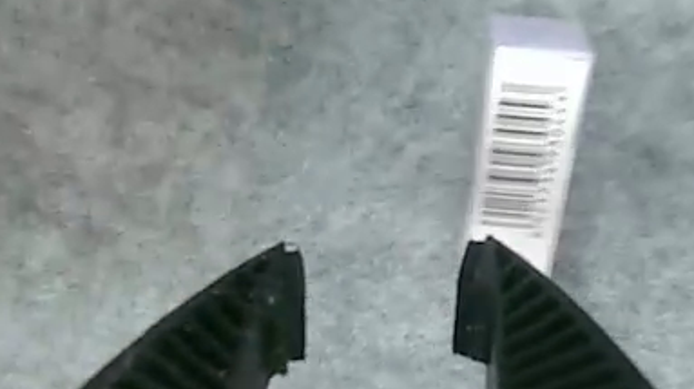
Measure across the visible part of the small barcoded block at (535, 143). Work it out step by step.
Physical size: about 1.6 cm
Opposite edges: (479, 136), (572, 148)
Apparent size = sqrt((572 - 479)^2 + (148 - 136)^2) = 94 px
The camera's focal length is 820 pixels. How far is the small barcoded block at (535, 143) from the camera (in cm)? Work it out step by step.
Depth = focal length * physical size / apparent size = 820 * 1.6 / 94 = 14.0 cm
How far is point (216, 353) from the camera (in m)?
0.108
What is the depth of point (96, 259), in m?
0.175
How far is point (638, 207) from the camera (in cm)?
15.8
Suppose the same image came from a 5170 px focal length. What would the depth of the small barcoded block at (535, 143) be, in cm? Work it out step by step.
Depth = focal length * physical size / apparent size = 5170 * 1.6 / 94 = 88.0 cm
